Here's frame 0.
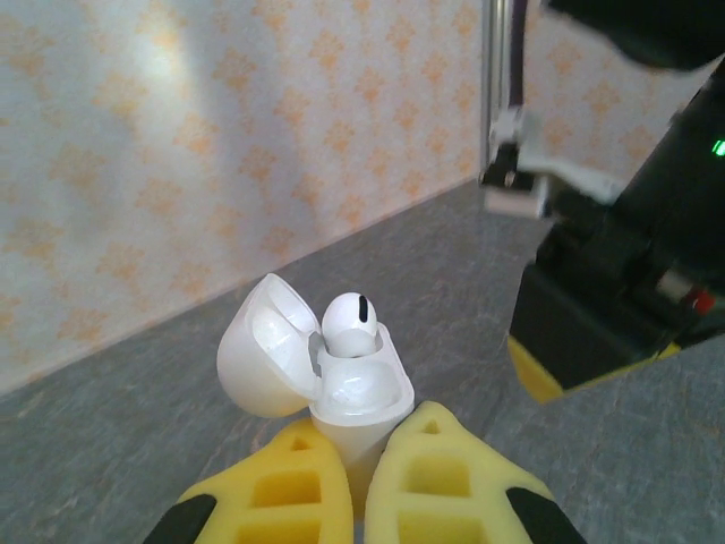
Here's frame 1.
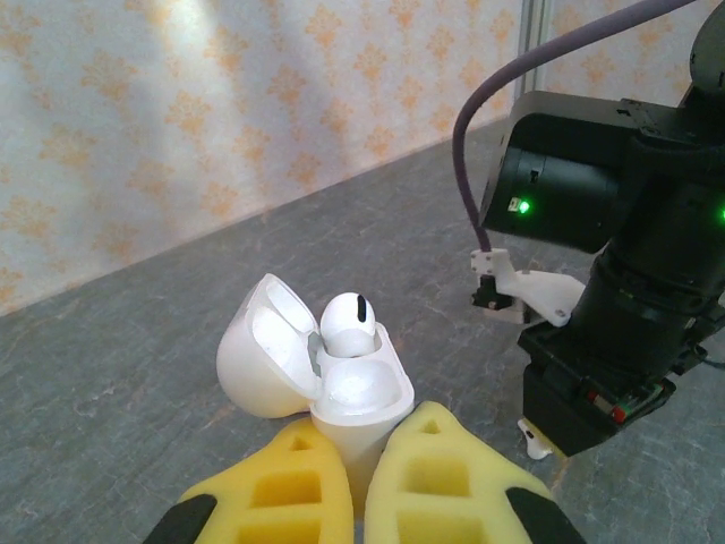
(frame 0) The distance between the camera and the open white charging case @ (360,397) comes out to 8.6 cm.
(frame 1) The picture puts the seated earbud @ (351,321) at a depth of 11.3 cm.
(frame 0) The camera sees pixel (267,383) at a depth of 7.9 cm.
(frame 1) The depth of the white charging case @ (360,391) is 8.8 cm.
